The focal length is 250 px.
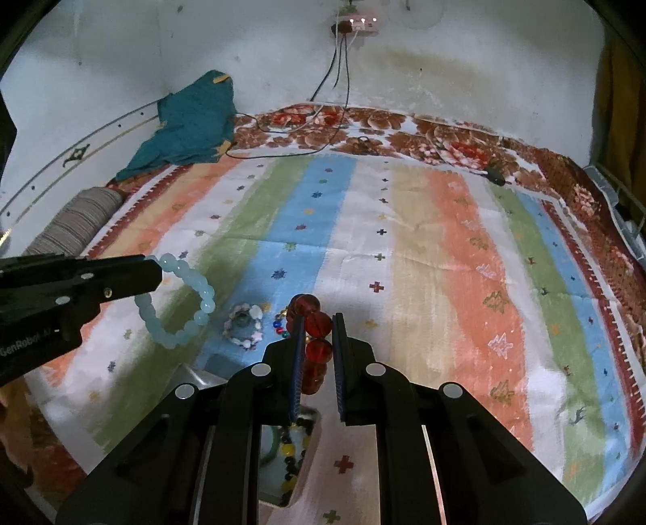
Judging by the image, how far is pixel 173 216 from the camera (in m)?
0.485

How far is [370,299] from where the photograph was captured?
32.3 centimetres

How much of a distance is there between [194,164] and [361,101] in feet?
2.173

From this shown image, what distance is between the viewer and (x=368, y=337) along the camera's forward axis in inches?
11.28

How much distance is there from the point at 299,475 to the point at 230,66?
1.278 metres

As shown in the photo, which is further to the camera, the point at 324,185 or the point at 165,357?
the point at 324,185

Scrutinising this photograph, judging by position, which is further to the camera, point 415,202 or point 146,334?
point 415,202

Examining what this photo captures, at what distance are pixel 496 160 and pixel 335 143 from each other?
1.821 ft

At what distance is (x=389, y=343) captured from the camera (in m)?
0.278

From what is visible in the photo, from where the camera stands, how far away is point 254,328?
0.301 metres

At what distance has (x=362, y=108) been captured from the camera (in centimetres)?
82.2

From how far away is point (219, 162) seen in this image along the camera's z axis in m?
0.689

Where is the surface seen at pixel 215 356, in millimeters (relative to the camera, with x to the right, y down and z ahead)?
(-130, 113, 268)

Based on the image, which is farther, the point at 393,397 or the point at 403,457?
the point at 393,397

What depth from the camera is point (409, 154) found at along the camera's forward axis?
67.3 cm

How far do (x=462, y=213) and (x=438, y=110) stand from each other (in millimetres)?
581

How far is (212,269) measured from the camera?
37.1 cm

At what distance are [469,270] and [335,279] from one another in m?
0.219

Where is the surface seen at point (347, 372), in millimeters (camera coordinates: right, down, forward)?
(8, 37, 79)

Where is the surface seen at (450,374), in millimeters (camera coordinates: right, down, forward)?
(150, 130, 244)

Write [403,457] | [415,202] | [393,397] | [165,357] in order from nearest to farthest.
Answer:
[403,457] < [393,397] < [165,357] < [415,202]

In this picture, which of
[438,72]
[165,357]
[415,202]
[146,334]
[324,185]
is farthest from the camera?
[438,72]

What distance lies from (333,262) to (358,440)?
9.82 inches
